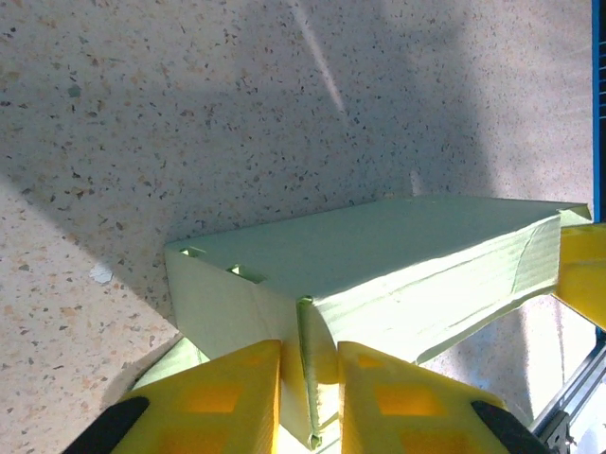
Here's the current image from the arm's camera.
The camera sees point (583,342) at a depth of 53.9 cm.
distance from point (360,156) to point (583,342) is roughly 53.1 cm
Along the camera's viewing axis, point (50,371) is 13.9 cm out.
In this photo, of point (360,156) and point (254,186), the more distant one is point (360,156).
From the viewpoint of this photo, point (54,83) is 13.6 cm away.
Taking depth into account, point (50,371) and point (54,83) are 10.9 cm apart.
